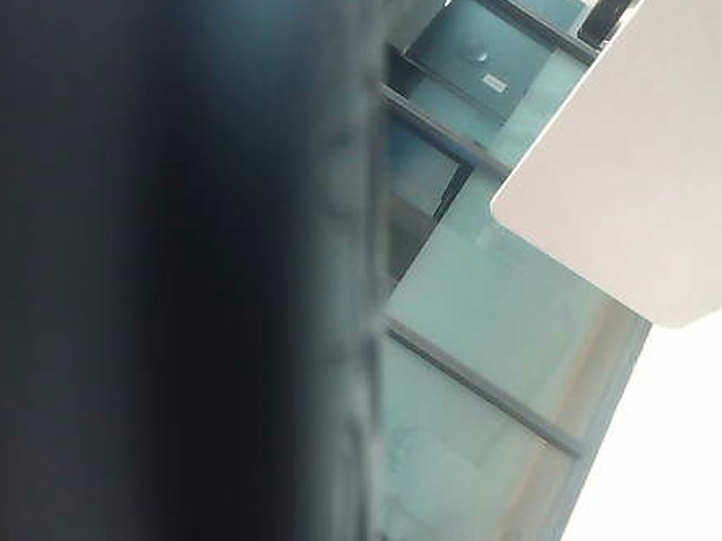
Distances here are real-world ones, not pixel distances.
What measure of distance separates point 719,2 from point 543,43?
133.82 inches

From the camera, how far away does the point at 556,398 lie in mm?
3549

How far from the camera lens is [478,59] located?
3.832m

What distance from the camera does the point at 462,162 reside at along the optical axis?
3740mm

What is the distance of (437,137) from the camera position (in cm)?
377.2

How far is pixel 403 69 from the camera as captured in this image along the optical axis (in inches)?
151.31

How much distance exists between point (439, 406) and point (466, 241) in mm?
833

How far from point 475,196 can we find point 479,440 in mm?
1216

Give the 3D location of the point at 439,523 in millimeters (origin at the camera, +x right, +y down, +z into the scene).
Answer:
(364, 1179, 3424)

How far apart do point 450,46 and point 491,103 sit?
1.219 feet

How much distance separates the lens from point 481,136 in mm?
3764

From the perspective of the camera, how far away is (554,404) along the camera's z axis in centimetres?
354.2

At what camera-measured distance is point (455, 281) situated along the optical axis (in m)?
3.680

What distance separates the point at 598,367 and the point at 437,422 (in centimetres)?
83.9

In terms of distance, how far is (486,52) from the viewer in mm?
3836

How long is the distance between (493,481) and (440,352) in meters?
0.653

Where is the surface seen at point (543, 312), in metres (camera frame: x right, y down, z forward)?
(0.910, 0.207, 3.646)

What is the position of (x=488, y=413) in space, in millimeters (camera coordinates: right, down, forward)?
(613, 688, 3537)
